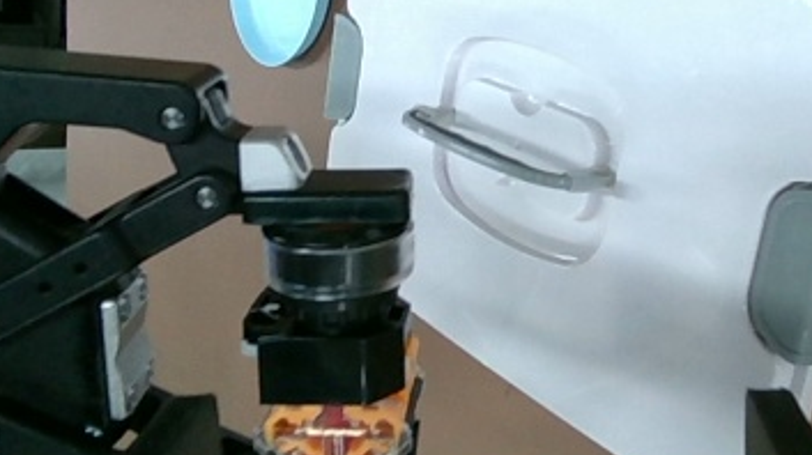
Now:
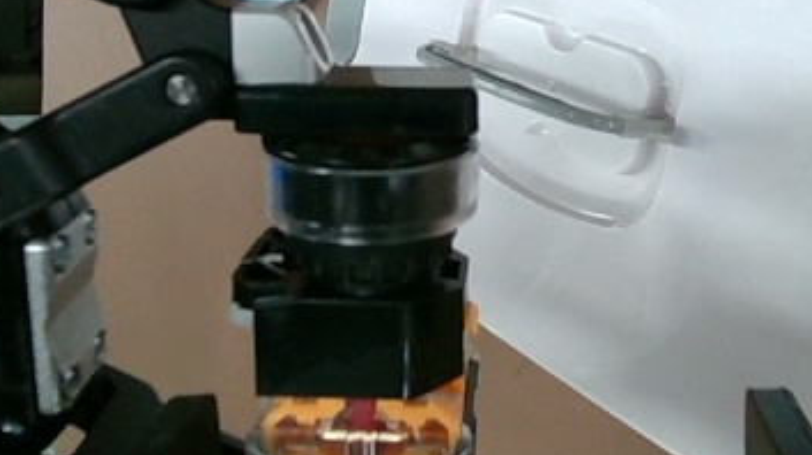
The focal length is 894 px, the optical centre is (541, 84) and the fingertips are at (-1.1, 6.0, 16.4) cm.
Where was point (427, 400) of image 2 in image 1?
[378, 406]
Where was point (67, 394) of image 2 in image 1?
[130, 405]
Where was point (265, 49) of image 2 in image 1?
[262, 167]
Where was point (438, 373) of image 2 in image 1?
[385, 387]
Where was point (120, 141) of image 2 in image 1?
[166, 233]
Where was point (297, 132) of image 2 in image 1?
[285, 223]
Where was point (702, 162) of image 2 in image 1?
[638, 211]
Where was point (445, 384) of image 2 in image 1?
[391, 395]
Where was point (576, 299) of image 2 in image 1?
[542, 326]
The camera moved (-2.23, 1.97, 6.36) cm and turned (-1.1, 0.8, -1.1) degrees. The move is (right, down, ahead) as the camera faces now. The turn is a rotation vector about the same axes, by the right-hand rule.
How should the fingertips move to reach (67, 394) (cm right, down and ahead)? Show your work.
Same point in image 1: (130, 405)
Lens distortion: small
With the camera's turn undone = (130, 405) rotated by (1.1, -0.8, 1.1) degrees = (112, 380)
Disparity in x = 112 - 67 = 45 px
Pixels from centre = 112 - 541 = -429 px
Depth = (focal length * move right - pixels from centre * move ahead) / disparity = (894 * (-2.23) - (-429) * 6.36) / 45 = (-1993.62 - (-2728.44)) / 45 = 734.82 / 45 = 16.3 cm
Right of the camera: about -8.7 cm
Down from the camera: about 5.8 cm
From the fingertips = (right, down, depth) - fingertips = (-8.7, 5.8, 16.3) - (-1.1, 6.0, 16.4) = (-7.6, -0.2, -0.1) cm
If I closed now, would that point be between the fingertips? no
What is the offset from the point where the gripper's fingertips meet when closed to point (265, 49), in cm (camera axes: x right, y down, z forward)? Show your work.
Same point in image 1: (262, 167)
Lens distortion: small
With the camera's turn undone = (262, 167) rotated by (1.1, -0.8, 1.1) degrees = (247, 145)
Disparity in y = 145 - 49 = 96 px
Pixels from centre = 145 - 84 = 61 px
Depth = (focal length * move down - pixels from centre * move ahead) / disparity = (894 * 1.97 - 61 * 6.36) / 96 = (1761.18 - 387.96) / 96 = 1373.22 / 96 = 14.3 cm
Right of the camera = (x - centre x) * depth / focal length = (265 - 541) * 14.3 / 894 = -4.4 cm
Down from the camera = (y - centre y) * depth / focal length = (49 - 84) * 14.3 / 894 = -0.6 cm
From the fingertips = (right, down, depth) - fingertips = (-4.4, -0.6, 14.3) - (-1.1, 6.0, 16.4) = (-3.3, -6.6, -2.1) cm
If I closed now, would that point be between the fingertips? no
